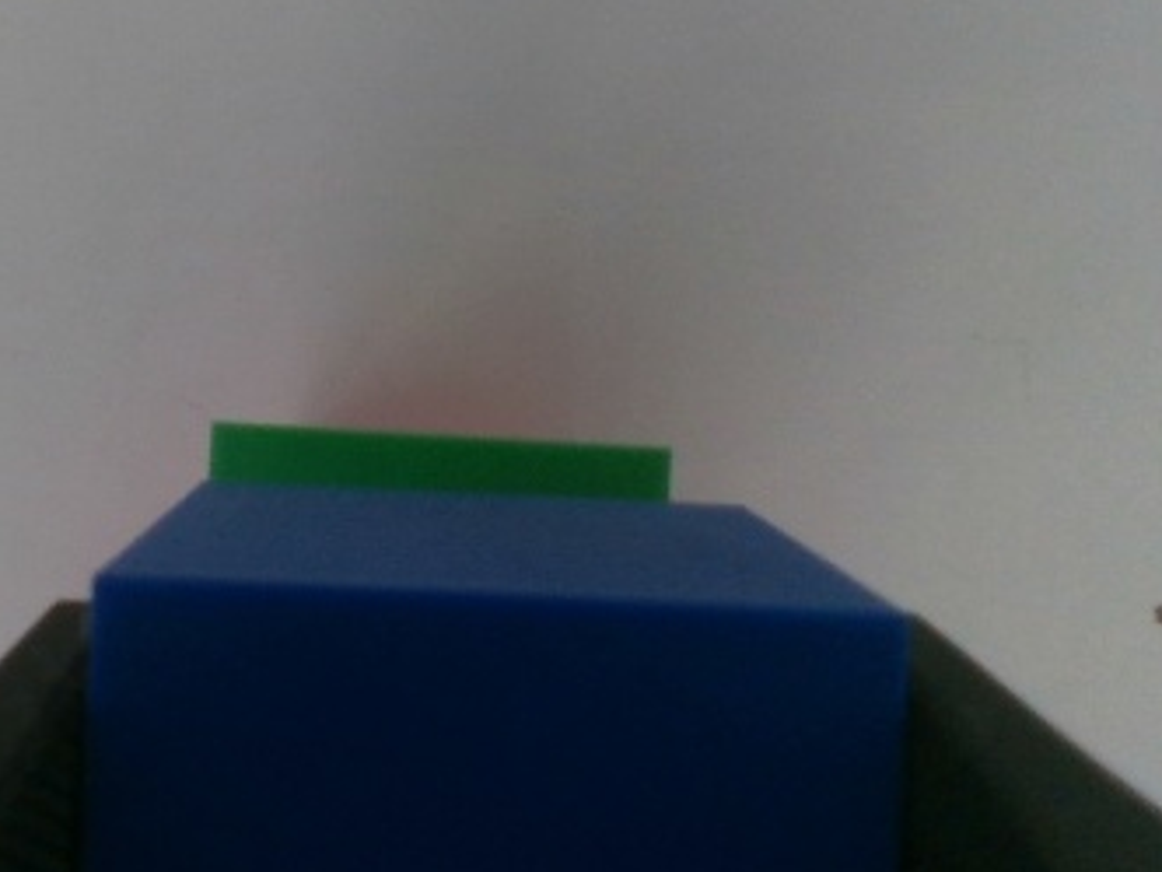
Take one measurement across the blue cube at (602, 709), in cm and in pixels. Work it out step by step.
Actual size ≈ 5.3 cm
Edges: (89, 709), (904, 709)
Size in the image = 904 - 89 = 815 px
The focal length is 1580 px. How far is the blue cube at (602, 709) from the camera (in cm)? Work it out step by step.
Distance = focal length * actual size / size in the image = 1580 * 5.3 / 815 = 10.3 cm
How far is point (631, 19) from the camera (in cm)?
27.5
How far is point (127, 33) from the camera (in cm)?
27.3
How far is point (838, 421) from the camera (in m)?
0.268
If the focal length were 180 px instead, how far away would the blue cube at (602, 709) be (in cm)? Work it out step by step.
Distance = focal length * actual size / size in the image = 180 * 5.3 / 815 = 1.2 cm
